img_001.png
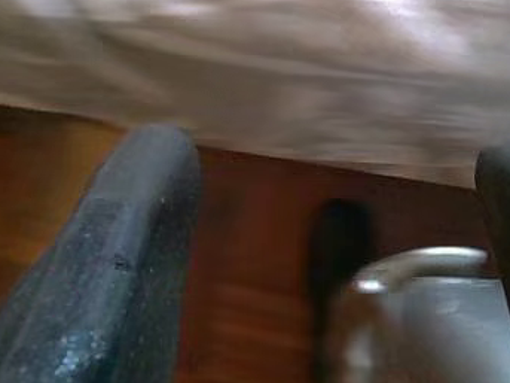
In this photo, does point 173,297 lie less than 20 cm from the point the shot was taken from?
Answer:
yes
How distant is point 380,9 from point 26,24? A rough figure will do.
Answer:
A straight line from point 26,24 to point 380,9 would be 15 cm long.
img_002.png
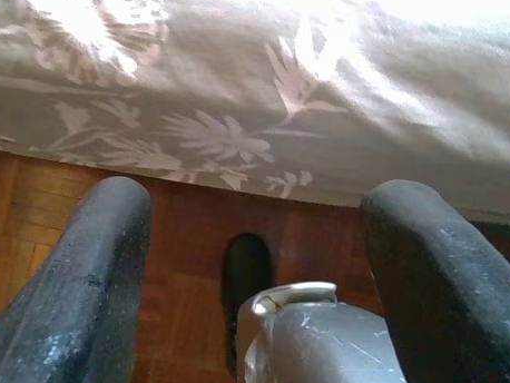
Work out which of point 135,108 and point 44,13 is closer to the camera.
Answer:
Point 135,108 and point 44,13 differ in depth, and the closer of them is point 44,13.
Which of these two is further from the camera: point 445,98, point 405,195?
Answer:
Of the two, point 445,98 and point 405,195, the farther is point 445,98.
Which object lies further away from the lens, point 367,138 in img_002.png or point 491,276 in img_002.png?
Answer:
Of point 367,138 in img_002.png and point 491,276 in img_002.png, the one with the larger depth is point 367,138 in img_002.png.
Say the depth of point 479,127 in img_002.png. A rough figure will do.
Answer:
The depth of point 479,127 in img_002.png is 27 cm.
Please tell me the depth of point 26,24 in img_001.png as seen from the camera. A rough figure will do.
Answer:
The estimated depth of point 26,24 in img_001.png from the camera is 25 cm.
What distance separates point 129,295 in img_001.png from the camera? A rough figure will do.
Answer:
Point 129,295 in img_001.png appears at a camera distance of 6 cm.
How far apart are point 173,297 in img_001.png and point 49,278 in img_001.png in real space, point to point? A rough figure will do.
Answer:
The distance from point 173,297 in img_001.png to point 49,278 in img_001.png is 2 cm.
